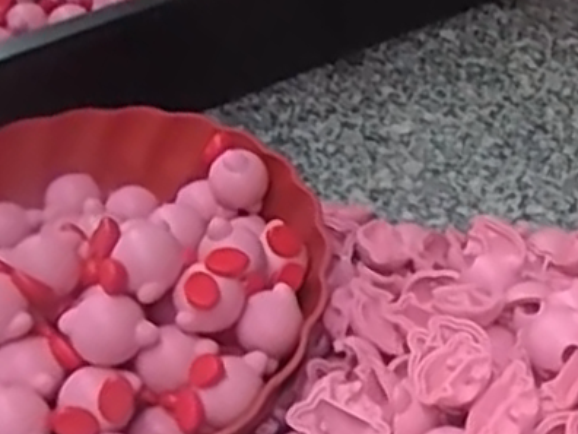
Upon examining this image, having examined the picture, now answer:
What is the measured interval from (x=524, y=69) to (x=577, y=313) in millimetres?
255

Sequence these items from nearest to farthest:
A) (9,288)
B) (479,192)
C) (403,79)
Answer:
(9,288) → (479,192) → (403,79)

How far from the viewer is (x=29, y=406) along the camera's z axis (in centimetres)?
38.8

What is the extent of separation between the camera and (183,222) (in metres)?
0.454

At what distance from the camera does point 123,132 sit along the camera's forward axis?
0.533 meters

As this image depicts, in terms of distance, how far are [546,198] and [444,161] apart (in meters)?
0.063

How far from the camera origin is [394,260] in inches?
18.44

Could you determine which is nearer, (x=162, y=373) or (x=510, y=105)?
(x=162, y=373)

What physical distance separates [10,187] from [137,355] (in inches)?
6.98

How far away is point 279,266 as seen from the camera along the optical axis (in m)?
0.451

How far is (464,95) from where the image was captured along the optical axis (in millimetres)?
586

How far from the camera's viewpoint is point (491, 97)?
0.581 meters

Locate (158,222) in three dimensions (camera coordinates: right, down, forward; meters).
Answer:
(-0.055, 0.002, 0.433)

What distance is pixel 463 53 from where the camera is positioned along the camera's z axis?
2.022ft

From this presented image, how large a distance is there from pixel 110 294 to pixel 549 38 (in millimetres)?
351

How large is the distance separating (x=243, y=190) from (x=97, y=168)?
0.308 ft

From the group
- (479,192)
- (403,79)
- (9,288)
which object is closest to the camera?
(9,288)

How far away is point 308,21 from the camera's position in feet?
1.948

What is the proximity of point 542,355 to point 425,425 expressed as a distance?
53mm

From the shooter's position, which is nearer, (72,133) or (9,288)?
(9,288)

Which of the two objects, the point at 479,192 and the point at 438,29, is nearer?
the point at 479,192

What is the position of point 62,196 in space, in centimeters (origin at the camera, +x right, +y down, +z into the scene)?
(-11.6, -1.1, 52.5)

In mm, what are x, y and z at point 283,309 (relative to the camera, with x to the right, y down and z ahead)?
(-2, 38, 420)
